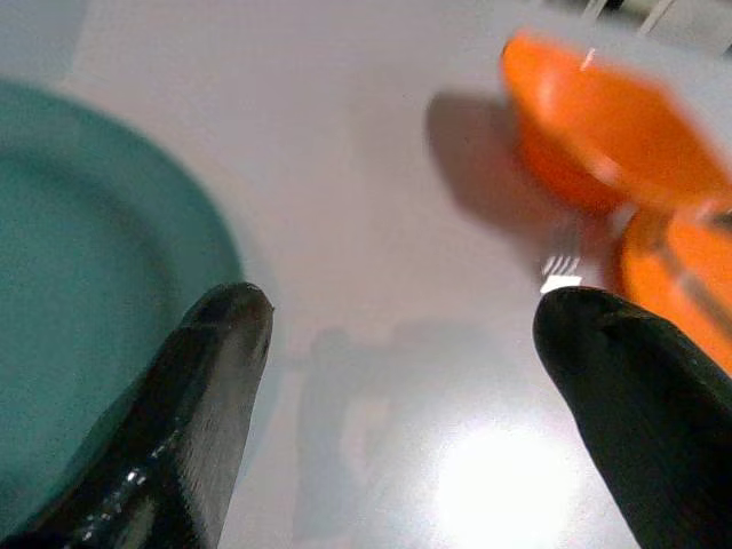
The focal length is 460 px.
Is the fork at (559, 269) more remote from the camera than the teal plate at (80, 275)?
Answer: Yes
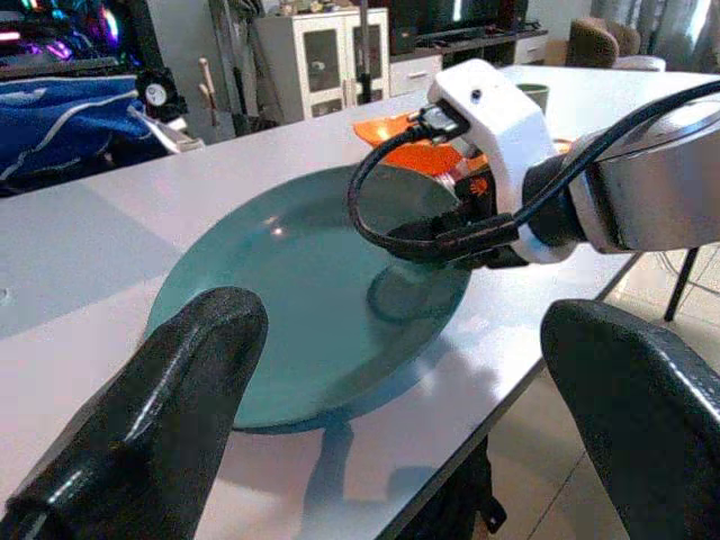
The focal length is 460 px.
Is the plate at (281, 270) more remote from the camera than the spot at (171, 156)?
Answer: No
